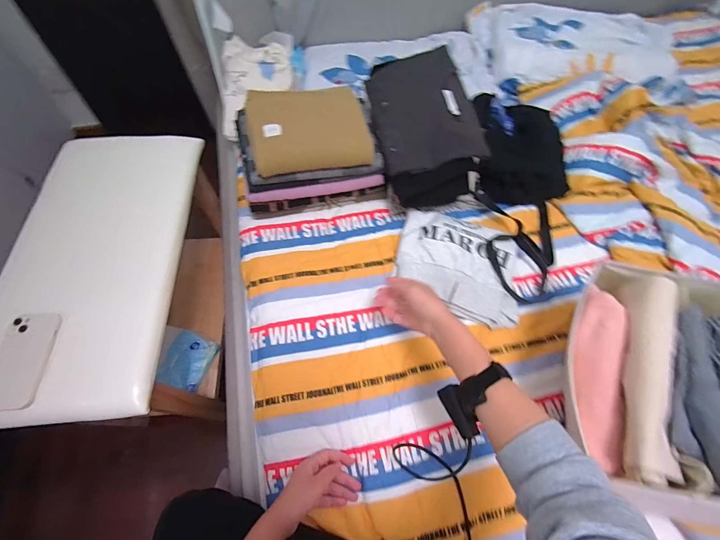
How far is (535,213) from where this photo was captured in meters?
0.814

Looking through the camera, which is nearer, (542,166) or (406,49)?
(542,166)

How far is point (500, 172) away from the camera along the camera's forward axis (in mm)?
825

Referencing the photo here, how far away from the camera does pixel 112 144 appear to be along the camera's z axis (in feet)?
2.309

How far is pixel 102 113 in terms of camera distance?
1.390 meters

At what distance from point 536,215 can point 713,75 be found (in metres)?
0.925

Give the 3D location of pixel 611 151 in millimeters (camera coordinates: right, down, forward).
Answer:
(603, -283, 785)

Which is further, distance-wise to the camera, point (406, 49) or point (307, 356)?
point (406, 49)

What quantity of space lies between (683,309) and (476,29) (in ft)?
3.326

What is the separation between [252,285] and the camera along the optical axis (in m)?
0.702

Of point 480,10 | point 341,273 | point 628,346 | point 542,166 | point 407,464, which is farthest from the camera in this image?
point 480,10

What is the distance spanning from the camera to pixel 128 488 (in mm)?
932

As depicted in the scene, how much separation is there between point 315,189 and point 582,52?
2.878ft

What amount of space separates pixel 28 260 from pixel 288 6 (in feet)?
2.856

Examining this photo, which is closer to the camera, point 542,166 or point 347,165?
point 347,165

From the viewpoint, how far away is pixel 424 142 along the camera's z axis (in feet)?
2.329

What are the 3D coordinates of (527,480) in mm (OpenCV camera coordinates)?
(165, 208, 324)

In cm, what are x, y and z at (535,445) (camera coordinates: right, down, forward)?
(17.9, 17.9, 33.4)

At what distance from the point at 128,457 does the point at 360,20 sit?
1478mm

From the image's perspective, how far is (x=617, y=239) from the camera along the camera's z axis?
0.740 metres

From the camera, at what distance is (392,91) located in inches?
29.02

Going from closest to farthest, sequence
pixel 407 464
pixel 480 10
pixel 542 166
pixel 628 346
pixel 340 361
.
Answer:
pixel 628 346, pixel 407 464, pixel 340 361, pixel 542 166, pixel 480 10

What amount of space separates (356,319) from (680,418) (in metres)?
0.505
